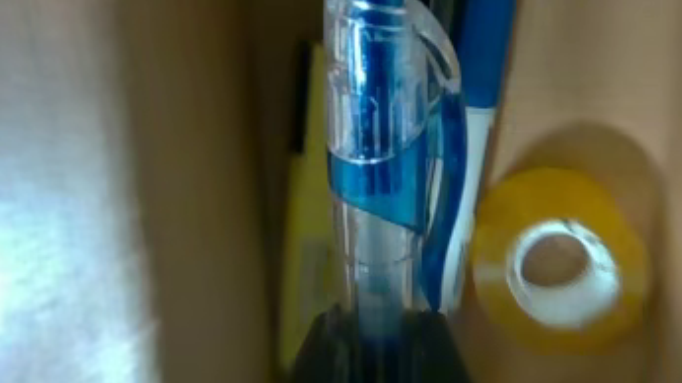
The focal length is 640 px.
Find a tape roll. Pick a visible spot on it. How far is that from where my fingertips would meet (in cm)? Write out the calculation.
Where the fingertips would meet: pixel (383, 343), depth ≈ 9.5 cm
Tape roll: pixel (568, 316), depth ≈ 20.2 cm
Forward = object depth − fingertip depth = 20.2 − 9.5 = 10.7 cm
Right of the fingertips ≈ 5.9 cm
Down from the fingertips ≈ 3.1 cm
Straight-line distance = √(forward² + right² + down²) = √(10.7² + 5.9² + 3.1²) = 12.6 cm
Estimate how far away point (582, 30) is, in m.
0.19
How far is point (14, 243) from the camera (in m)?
0.20
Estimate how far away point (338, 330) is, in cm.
8.4
